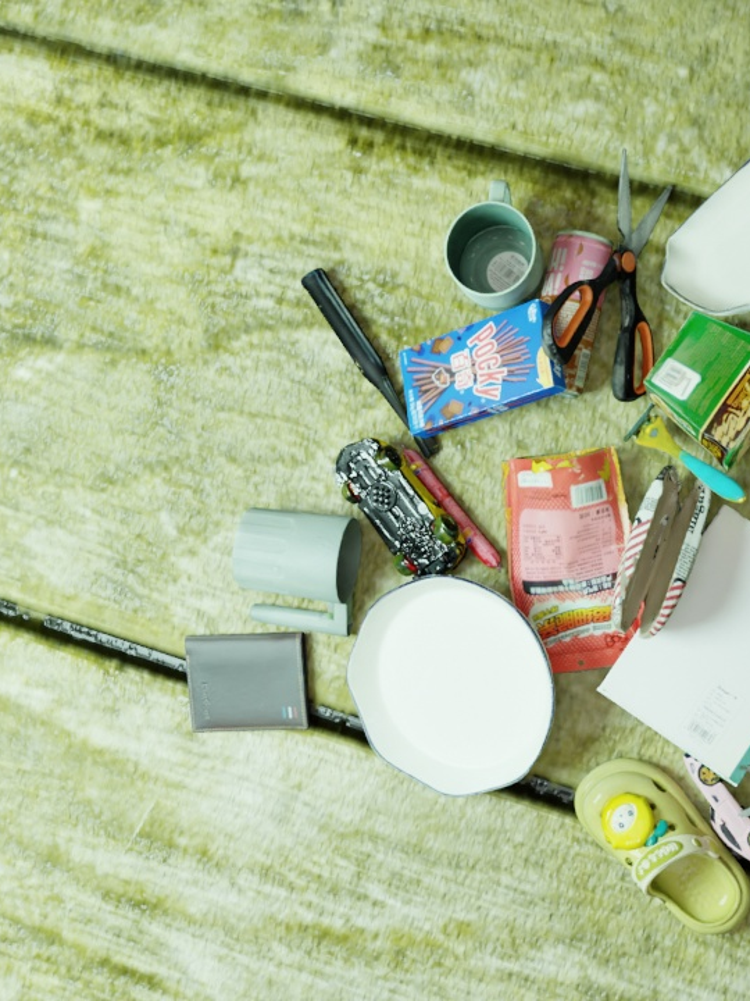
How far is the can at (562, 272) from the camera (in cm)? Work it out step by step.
Edge pixels: (595, 234), (565, 393)
Real span ≈ 15.0 cm
Apparent span = sqrt((595 - 565)^2 + (393 - 234)^2) = 162 px
Focal length ≈ 1270 px
Distance from the camera = focal length * real span / apparent span = 1270 * 15.0 / 162 = 117.6 cm
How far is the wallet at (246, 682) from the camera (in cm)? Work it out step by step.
Edge pixels: (187, 679), (306, 679)
Real span ≈ 11.7 cm
Apparent span = 306 - 187 = 119 px
Distance from the camera = focal length * real span / apparent span = 1270 * 11.7 / 119 = 124.9 cm
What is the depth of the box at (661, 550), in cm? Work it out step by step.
Edge pixels: (676, 469), (616, 632)
Real span ≈ 15.5 cm
Apparent span = sqrt((676 - 616)^2 + (632 - 469)^2) = 174 px
Distance from the camera = focal length * real span / apparent span = 1270 * 15.5 / 174 = 113.1 cm
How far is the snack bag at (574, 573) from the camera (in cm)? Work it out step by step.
Edge pixels: (563, 454), (573, 672)
Real span ≈ 20.1 cm
Apparent span = sqrt((573 - 563)^2 + (672 - 454)^2) = 218 px
Distance from the camera = focal length * real span / apparent span = 1270 * 20.1 / 218 = 117.1 cm
